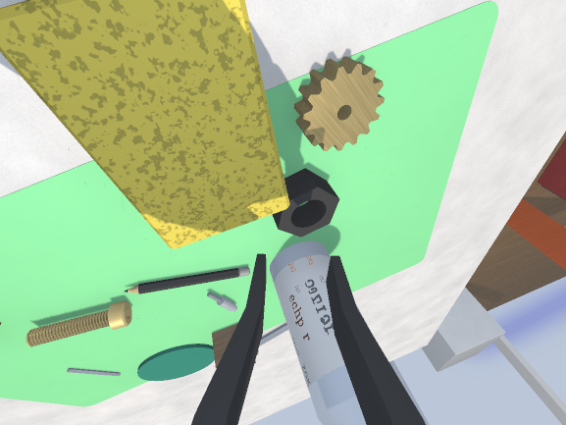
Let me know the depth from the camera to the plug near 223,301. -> approx. 237 millimetres
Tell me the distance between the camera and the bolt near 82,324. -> approx. 187 millimetres
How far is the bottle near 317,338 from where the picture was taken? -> approx. 173 millimetres
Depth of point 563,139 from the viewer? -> approx. 1386 millimetres
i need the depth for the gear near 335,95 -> approx. 124 millimetres
